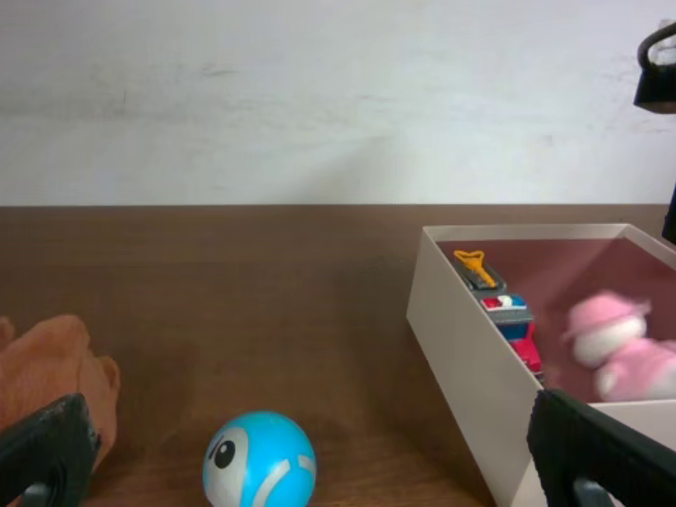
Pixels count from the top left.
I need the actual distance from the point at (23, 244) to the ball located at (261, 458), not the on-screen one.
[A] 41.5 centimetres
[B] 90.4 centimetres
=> A
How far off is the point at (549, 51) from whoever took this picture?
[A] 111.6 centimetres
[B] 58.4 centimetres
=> B
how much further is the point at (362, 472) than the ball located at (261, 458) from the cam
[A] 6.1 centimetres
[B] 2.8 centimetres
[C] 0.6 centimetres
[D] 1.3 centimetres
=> A
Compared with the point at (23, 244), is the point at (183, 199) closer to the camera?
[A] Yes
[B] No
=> B
